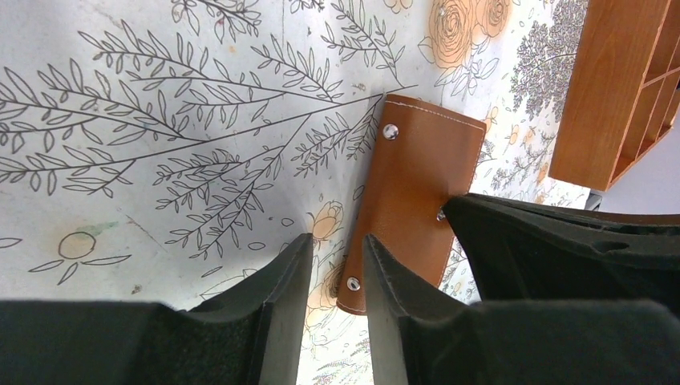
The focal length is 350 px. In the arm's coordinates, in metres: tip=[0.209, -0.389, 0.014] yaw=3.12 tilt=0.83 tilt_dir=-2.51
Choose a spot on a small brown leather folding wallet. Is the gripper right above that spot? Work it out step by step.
Small brown leather folding wallet: pixel (428, 146)
Going straight down, the gripper lands at: (322, 230)
Offset right in the image ≈ 0.050 m
Offset up in the image ≈ 0.034 m
Image right, in the arm's axes = (cos(yaw), sin(yaw)) = (cos(3.12), sin(3.12)) = (-1.000, 0.022)
Image up, in the arm's axes = (-sin(yaw), cos(yaw)) = (-0.022, -1.000)
Move = offset right × image right + offset up × image up = 0.050 × (-1.000, 0.022) + 0.034 × (-0.022, -1.000) = (-0.051, -0.033) m
Goal = tip + move = (0.209, -0.389) + (-0.051, -0.033) = (0.158, -0.422) m
Length of the move = √((-0.051)² + (-0.033)²) = 0.061 m
Lined up (within 0.02 m)? 0.061 ≥ 0.02, so no
